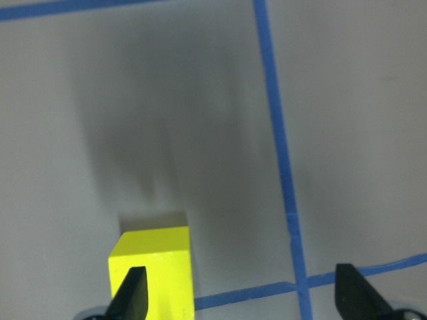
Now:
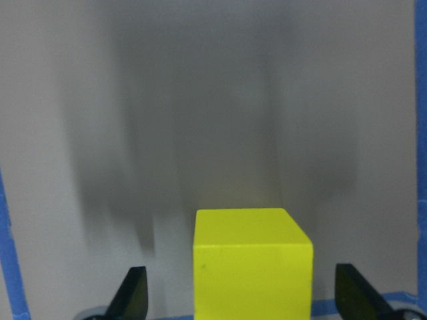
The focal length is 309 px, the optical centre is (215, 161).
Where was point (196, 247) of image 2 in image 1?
[110, 258]
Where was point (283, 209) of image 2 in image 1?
[188, 226]
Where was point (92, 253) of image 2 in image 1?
[46, 271]
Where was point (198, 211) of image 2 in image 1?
[123, 233]
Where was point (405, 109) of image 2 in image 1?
[268, 149]
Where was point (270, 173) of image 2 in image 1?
[176, 201]
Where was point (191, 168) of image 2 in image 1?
[117, 201]
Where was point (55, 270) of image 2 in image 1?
[18, 285]
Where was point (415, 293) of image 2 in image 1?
[294, 282]
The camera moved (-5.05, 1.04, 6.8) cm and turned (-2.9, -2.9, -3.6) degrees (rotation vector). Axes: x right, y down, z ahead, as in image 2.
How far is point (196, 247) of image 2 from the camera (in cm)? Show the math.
Match in image 1: (110, 258)
Lens distortion: small
Corrected for the turn = (110, 258) rotated by (2.9, 2.9, 3.6) degrees = (123, 234)
Parallax in x = 123 - 196 = -73 px
Pixels from centre = 123 - 215 = -92 px
Depth = (focal length × move right - pixels from centre × move ahead) / parallax = (309 × (-5.05) - (-92) × 6.8) / (-73) = (-1560.45 - (-625.6)) / (-73) = -934.85 / (-73) = 12.8 cm
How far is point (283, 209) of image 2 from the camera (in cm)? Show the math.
Match in image 1: (188, 226)
Lens distortion: small
Corrected for the turn = (188, 226) rotated by (2.9, 2.9, 3.6) degrees = (200, 208)
Parallax in x = 200 - 283 = -83 px
Pixels from centre = 200 - 215 = -15 px
Depth = (focal length × move right - pixels from centre × move ahead) / parallax = (309 × (-5.05) - (-15) × 6.8) / (-83) = (-1560.45 - (-102)) / (-83) = -1458.45 / (-83) = 17.6 cm
